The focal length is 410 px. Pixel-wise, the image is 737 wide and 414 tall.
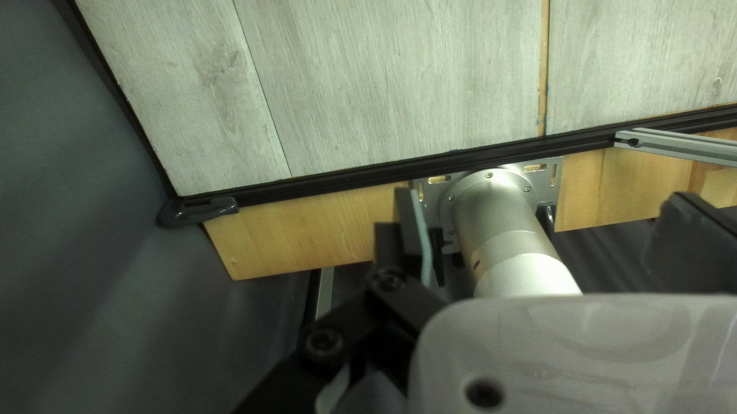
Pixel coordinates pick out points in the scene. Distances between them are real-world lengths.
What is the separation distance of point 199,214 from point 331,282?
1.251 feet

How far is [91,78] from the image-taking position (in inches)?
18.03

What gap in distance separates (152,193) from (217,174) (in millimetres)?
83

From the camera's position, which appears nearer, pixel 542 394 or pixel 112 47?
pixel 542 394

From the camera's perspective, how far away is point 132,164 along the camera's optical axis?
1.619 ft

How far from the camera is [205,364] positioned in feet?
1.688

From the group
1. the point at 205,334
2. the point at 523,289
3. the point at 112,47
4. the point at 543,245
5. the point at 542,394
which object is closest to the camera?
the point at 542,394

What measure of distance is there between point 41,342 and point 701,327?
43.5cm

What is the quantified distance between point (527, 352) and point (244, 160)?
48.8 cm

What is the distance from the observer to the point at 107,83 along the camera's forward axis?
469 millimetres

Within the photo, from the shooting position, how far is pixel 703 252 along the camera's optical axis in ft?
0.410

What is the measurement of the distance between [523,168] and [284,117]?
30.1cm

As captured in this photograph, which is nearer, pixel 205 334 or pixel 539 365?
pixel 539 365

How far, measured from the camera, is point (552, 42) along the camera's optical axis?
436mm

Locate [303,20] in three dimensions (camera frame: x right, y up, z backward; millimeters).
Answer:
(-64, 193, -428)

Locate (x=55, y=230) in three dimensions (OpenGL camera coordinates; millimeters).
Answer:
(-287, -22, -383)

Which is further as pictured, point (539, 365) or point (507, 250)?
point (507, 250)

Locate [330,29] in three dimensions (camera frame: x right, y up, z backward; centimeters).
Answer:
(-3.7, 18.6, -43.2)

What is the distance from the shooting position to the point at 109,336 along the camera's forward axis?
15.87 inches

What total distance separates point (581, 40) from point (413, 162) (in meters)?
0.220

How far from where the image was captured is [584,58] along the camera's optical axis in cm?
44.5

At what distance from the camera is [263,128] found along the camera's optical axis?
0.494 meters

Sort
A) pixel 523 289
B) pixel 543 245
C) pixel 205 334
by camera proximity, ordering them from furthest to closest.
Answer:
pixel 205 334, pixel 543 245, pixel 523 289
